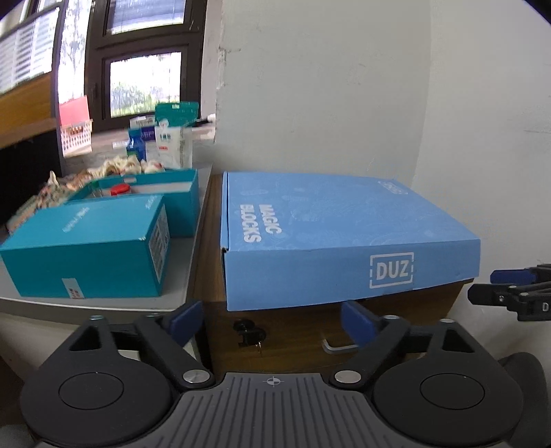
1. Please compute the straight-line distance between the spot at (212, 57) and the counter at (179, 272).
1.310 meters
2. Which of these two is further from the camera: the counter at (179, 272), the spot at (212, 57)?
The spot at (212, 57)
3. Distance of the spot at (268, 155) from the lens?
0.606 meters
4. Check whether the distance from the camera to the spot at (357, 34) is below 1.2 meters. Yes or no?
Yes
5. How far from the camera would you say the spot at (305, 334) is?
0.290 meters
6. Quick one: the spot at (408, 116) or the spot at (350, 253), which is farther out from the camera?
The spot at (408, 116)
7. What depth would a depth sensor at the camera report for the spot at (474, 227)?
0.484 meters
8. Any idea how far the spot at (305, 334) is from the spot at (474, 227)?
0.509 meters
